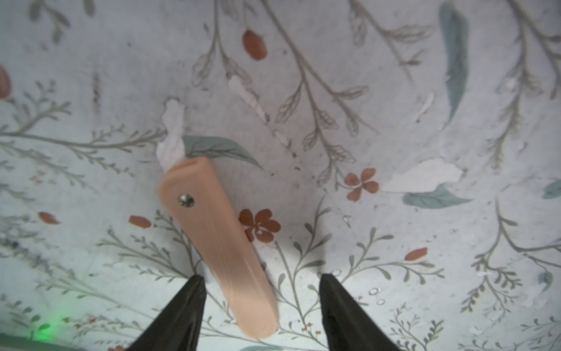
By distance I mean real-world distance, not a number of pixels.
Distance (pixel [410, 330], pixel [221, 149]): 15.2 centimetres
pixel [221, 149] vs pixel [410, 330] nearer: pixel [221, 149]
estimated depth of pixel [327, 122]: 6.7 centimetres
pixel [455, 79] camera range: 6.3 centimetres
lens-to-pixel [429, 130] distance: 6.9 centimetres
